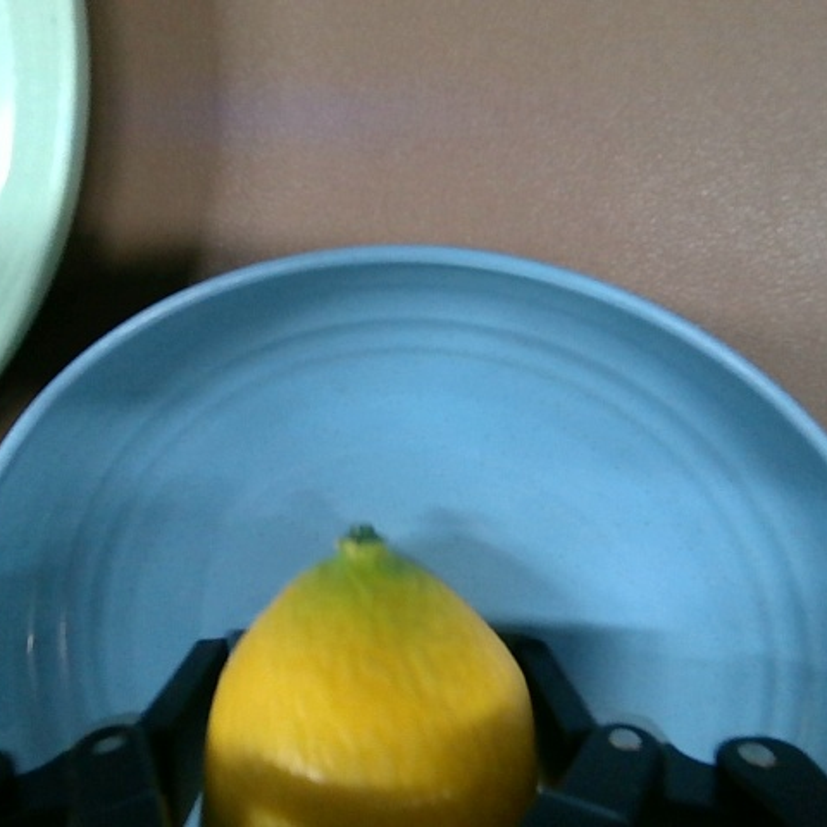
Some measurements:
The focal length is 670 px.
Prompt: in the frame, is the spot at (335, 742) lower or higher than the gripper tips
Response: In the frame, the spot at (335, 742) appears lower than the gripper tips.

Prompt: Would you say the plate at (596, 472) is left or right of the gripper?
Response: I'd say right.

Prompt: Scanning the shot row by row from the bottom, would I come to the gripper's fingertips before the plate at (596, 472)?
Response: Yep.

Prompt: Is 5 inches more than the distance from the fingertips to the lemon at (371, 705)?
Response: yep

